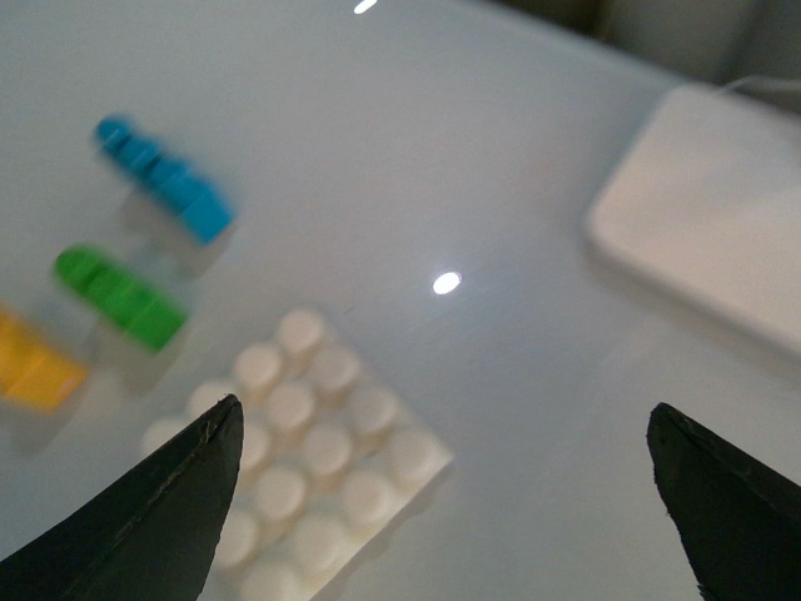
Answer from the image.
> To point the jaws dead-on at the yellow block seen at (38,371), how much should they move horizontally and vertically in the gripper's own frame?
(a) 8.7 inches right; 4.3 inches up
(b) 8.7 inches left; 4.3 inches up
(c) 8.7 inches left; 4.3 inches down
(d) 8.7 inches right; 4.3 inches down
(c) 8.7 inches left; 4.3 inches down
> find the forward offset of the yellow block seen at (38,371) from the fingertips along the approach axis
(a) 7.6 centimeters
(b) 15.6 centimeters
(b) 15.6 centimeters
